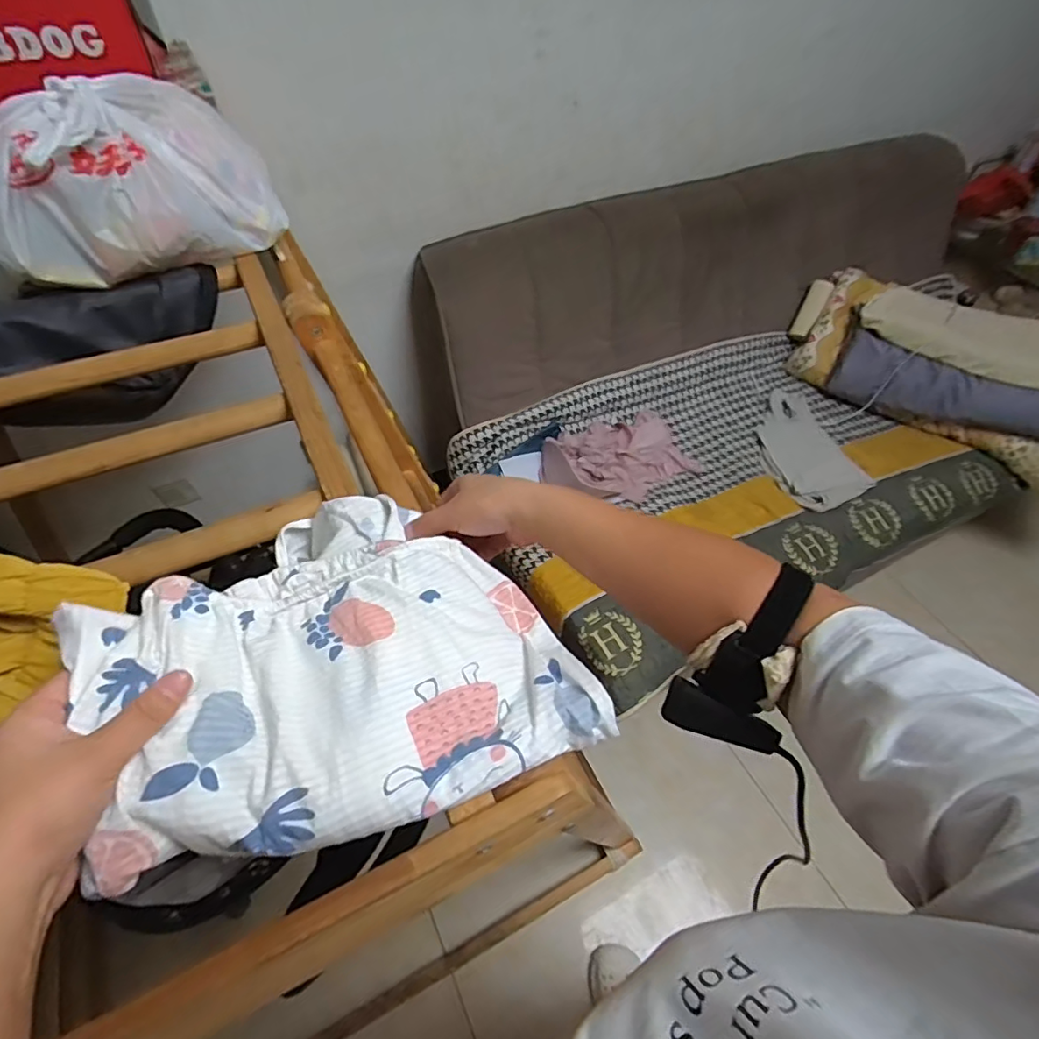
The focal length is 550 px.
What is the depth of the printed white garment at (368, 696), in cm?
36.0
